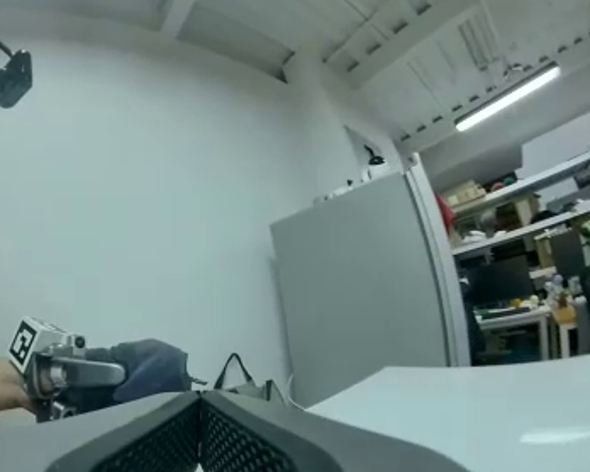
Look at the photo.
**The surface at (51, 252) from the surface at (46, 201), distance in cm? Round it. Just the number.**
17

**Which is the far one, the surface at (355, 301) or the surface at (382, 111)?**
surface at (382, 111)

**the camera and the surface at (46, 201) more than 100 cm apart? Return a boolean.**
False

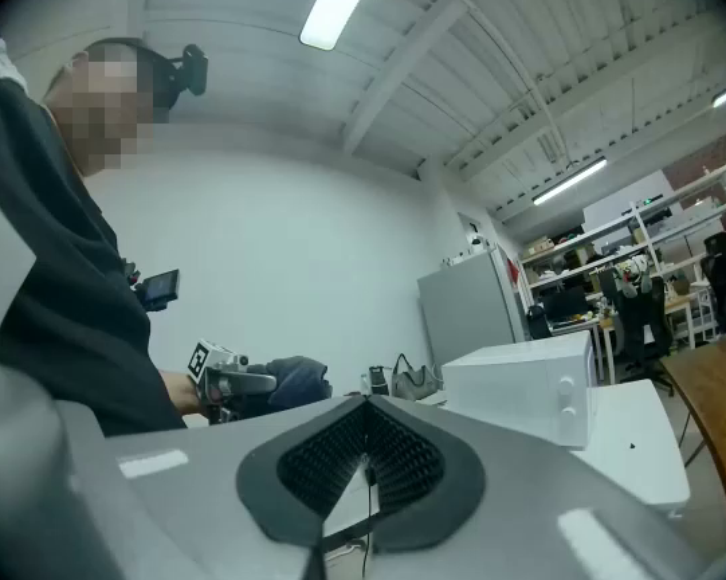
**The surface at (350, 341) from the surface at (324, 192), distance in cm? Round it. Just the number.**
102

**Which is the far one, the surface at (263, 297) or the surface at (459, 384)?**
surface at (263, 297)

**the camera and the surface at (412, 228) more than 400 cm apart? Return a boolean.**
False

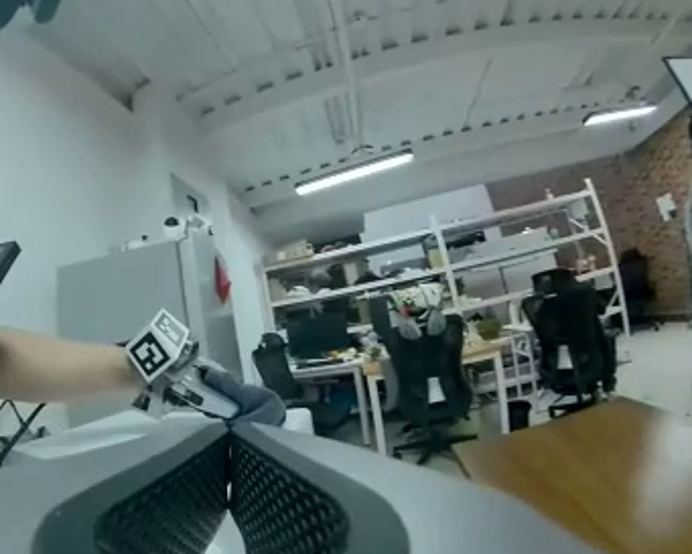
**The surface at (358, 205) from the surface at (57, 161), distance in cm? Round it. Just the number.**
323

**Which is the far one, the surface at (94, 187) or the surface at (358, 205)?**
surface at (358, 205)

**the camera and the surface at (473, 147) more than 690 cm apart? Return a boolean.**
False

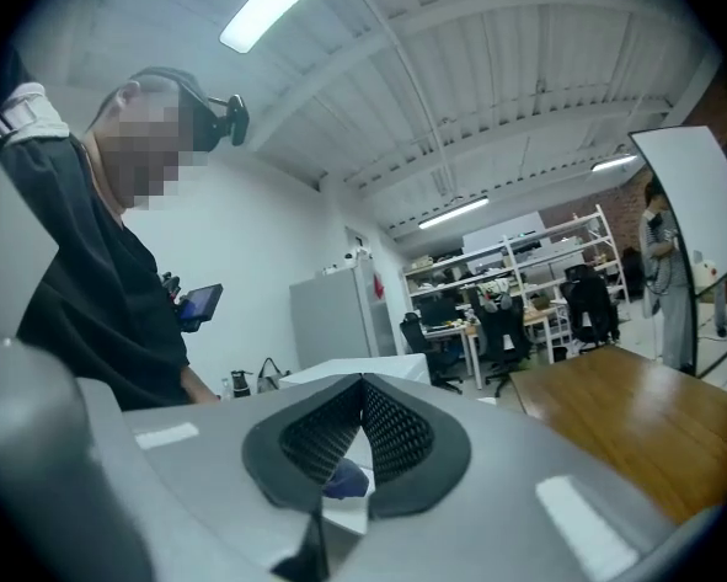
**The surface at (348, 334) from the surface at (416, 283), distance in cm? Round it. Just the number.**
268

**Which is the far one, the surface at (279, 295) or the surface at (469, 227)?**
surface at (469, 227)

**the camera and the surface at (448, 207) more than 500 cm apart? Return a boolean.**
False

